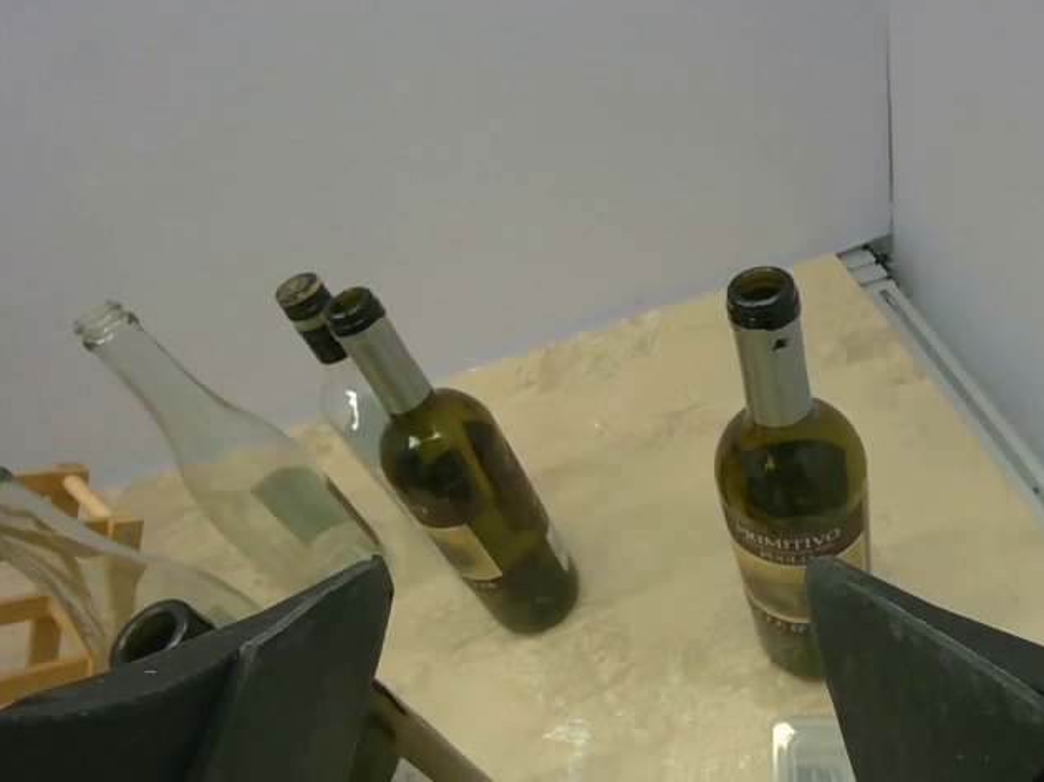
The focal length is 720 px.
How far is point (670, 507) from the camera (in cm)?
58.3
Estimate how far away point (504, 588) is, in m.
0.484
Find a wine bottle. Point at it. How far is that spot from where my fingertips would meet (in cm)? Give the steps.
Where the fingertips would meet: pixel (596, 571), depth ≈ 14.6 cm
Wine bottle: pixel (270, 501), depth ≈ 51.2 cm
Ahead = object depth - fingertip depth = 51.2 - 14.6 = 36.6 cm
Right of the fingertips ≈ -23.9 cm
Down from the fingertips ≈ 4.1 cm
Distance = √(ahead² + right² + down²) = √(36.6² + (-23.9)² + 4.1²) = 43.9 cm
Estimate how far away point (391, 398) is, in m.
0.394
